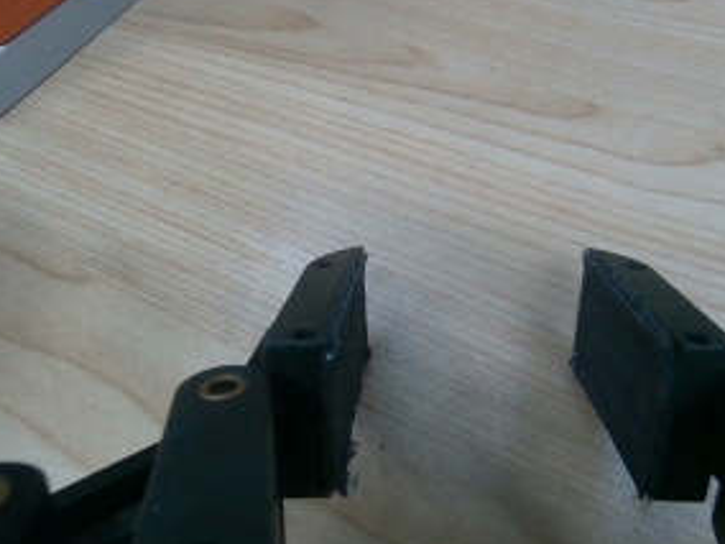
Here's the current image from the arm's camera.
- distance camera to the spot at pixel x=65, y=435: 109 millimetres
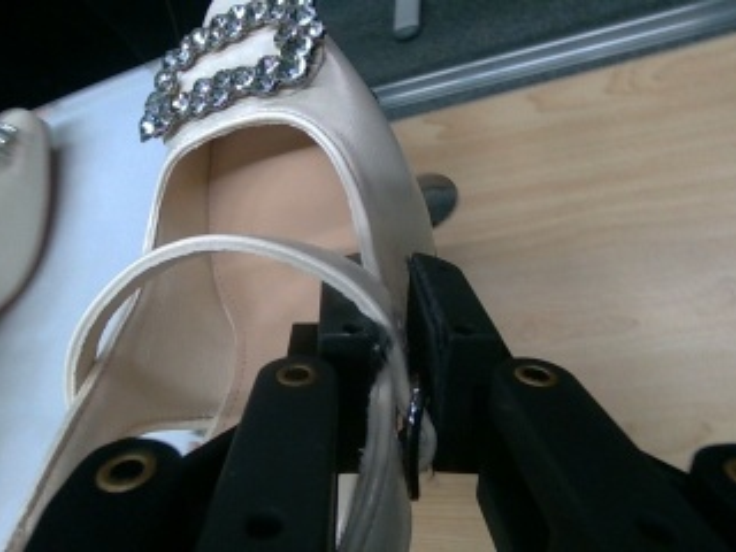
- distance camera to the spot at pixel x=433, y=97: 1228 millimetres
